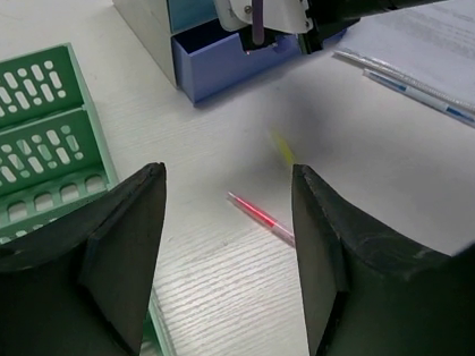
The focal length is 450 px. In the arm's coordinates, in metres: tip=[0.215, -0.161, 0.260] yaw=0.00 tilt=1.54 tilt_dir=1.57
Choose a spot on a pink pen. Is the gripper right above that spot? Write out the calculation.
Pink pen: at (253, 211)
Spot straight below the gripper: (213, 341)
Offset right in the picture ≈ 0.031 m
Offset up in the picture ≈ 0.110 m
Picture right, in the arm's axes = (cos(yaw), sin(yaw)) = (cos(0.00), sin(0.00)) = (1.000, 0.000)
Picture up, in the arm's axes = (-sin(yaw), cos(yaw)) = (0.000, 1.000)
Move = offset right × picture right + offset up × picture up = 0.031 × (1.000, 0.000) + 0.110 × (0.000, 1.000) = (0.031, 0.110) m
Goal = tip + move = (0.215, -0.161) + (0.031, 0.110) = (0.246, -0.051) m
Length of the move = √(0.031² + 0.110²) = 0.114 m
Lined up (within 0.02 m)? 0.114 ≥ 0.02, so no
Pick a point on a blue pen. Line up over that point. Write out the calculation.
Blue pen: at (469, 119)
Spot straight below the gripper: (213, 341)
Offset right in the picture ≈ 0.270 m
Offset up in the picture ≈ 0.226 m
Picture right, in the arm's axes = (cos(yaw), sin(yaw)) = (cos(0.00), sin(0.00)) = (1.000, 0.000)
Picture up, in the arm's axes = (-sin(yaw), cos(yaw)) = (0.000, 1.000)
Move = offset right × picture right + offset up × picture up = 0.270 × (1.000, 0.000) + 0.226 × (0.000, 1.000) = (0.270, 0.226) m
Goal = tip + move = (0.215, -0.161) + (0.270, 0.226) = (0.485, 0.065) m
Length of the move = √(0.270² + 0.226²) = 0.352 m
Already lined up (within 0.02 m)? 0.352 ≥ 0.02, so no
